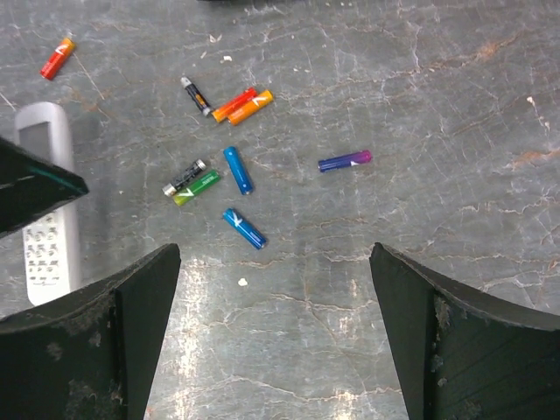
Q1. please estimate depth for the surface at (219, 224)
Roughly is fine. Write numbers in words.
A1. twelve inches

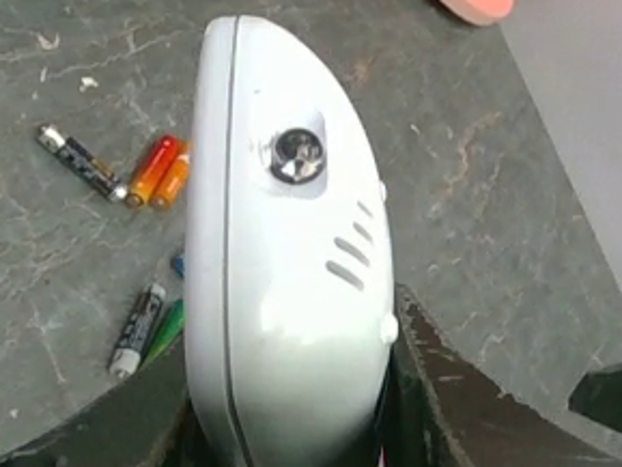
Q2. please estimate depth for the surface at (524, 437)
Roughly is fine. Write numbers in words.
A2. three inches

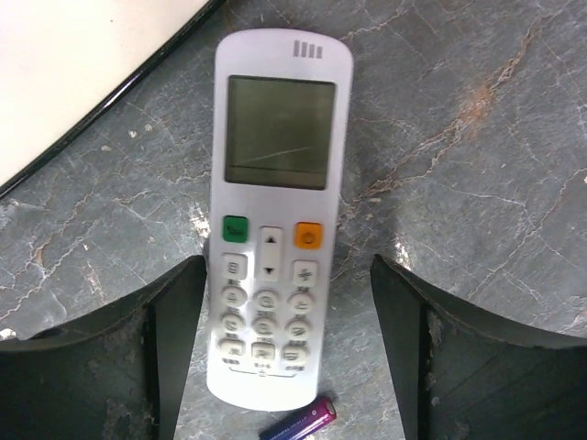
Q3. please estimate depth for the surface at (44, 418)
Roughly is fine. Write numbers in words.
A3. two inches

